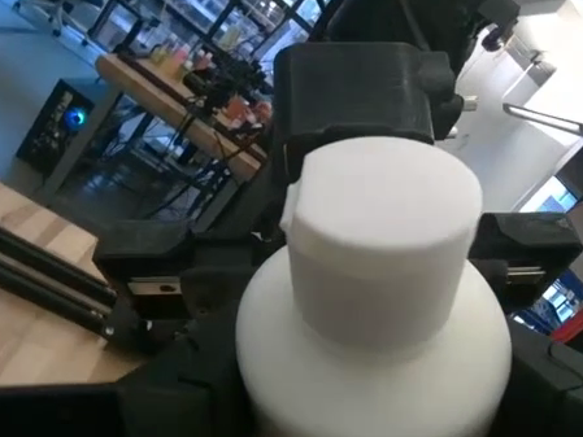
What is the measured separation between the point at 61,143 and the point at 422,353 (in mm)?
2366

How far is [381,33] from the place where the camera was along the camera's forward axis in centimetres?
18.2

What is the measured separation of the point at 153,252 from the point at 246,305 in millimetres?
80

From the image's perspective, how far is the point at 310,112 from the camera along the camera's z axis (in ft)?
0.413

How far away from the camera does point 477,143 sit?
425.1 cm

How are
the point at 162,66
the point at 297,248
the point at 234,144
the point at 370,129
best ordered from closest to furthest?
the point at 297,248
the point at 370,129
the point at 234,144
the point at 162,66

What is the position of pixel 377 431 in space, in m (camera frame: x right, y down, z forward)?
(0.014, 0.035, 0.066)

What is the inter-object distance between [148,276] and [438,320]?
123 millimetres

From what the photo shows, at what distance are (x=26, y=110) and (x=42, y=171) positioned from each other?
2.006 ft

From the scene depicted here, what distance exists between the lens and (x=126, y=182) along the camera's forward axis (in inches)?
92.94

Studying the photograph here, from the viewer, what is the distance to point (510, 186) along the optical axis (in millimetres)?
4232

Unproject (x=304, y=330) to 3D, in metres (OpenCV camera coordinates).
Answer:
(0.002, 0.020, 0.074)

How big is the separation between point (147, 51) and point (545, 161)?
12.673 ft

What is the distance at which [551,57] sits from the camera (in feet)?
12.238

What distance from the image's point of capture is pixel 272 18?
3123mm

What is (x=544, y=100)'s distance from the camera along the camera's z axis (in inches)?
158.97

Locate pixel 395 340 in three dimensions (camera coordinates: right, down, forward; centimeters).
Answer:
(1.7, 2.0, 6.6)

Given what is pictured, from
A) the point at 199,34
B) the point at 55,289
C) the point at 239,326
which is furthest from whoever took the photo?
the point at 199,34

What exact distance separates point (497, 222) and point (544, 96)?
4771 mm

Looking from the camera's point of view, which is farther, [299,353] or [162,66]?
[162,66]

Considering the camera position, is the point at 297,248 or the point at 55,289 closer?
the point at 297,248

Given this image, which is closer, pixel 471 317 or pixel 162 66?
pixel 471 317

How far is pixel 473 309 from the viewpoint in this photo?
0.077 m
